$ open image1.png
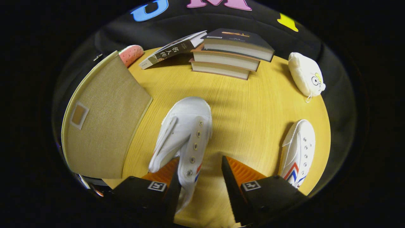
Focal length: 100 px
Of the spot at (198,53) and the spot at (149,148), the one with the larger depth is the spot at (198,53).
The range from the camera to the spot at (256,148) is 0.173 metres.
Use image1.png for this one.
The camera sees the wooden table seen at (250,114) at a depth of 0.209 metres.
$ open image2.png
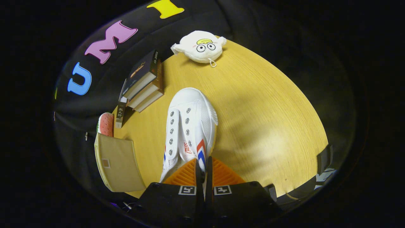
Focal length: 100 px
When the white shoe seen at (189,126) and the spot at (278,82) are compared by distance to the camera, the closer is the white shoe seen at (189,126).
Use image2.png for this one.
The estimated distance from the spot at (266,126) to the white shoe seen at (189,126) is 0.154 metres.
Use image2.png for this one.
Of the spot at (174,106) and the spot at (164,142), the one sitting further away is the spot at (164,142).
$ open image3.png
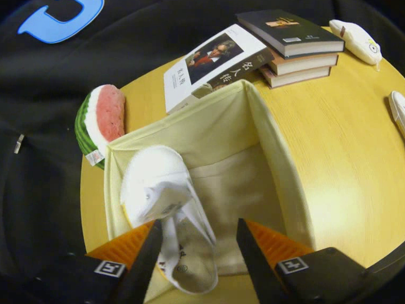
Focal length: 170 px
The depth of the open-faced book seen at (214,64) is 0.321 metres.
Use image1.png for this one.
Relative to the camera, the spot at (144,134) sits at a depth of 0.205 metres.
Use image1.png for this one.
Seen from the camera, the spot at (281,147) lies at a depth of 0.166 metres.
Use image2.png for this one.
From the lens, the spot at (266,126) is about 0.189 metres away.
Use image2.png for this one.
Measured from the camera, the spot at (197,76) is 0.326 metres away.
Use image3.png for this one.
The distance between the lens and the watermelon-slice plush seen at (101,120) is 0.362 metres.
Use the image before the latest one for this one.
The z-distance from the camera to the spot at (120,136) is 0.463 metres.
